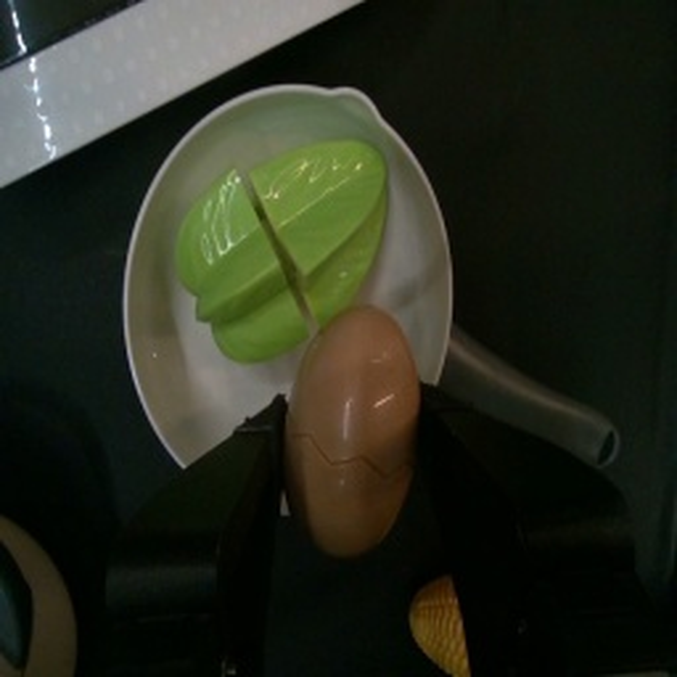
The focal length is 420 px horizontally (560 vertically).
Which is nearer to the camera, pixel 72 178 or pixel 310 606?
pixel 72 178

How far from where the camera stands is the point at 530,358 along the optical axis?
0.614 ft

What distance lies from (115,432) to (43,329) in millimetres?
38

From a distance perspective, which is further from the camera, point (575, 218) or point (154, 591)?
point (575, 218)

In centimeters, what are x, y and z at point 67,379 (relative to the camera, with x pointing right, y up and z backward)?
(-10.2, -1.1, -15.4)

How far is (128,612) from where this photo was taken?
6.9 centimetres

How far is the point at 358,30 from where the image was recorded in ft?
0.470

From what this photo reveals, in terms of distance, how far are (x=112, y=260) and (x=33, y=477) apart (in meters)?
0.074

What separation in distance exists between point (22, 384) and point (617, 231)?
0.246m

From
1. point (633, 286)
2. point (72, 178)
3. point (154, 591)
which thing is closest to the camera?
point (154, 591)

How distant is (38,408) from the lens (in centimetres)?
15.5

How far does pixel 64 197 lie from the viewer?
0.140 m

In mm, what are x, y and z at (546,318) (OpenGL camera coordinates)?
(92, 8, -184)

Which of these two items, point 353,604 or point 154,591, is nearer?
point 154,591

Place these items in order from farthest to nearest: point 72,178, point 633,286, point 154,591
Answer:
point 633,286 > point 72,178 > point 154,591

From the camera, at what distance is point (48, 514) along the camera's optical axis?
0.543 feet

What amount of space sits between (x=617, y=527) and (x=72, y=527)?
0.188 meters

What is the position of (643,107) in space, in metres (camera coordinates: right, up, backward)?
(0.126, 0.073, -0.169)

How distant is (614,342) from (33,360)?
9.71 inches

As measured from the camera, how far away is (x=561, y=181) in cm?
17.0

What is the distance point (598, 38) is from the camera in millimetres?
159

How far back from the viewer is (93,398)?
15.8 cm

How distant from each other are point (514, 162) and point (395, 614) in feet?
0.562
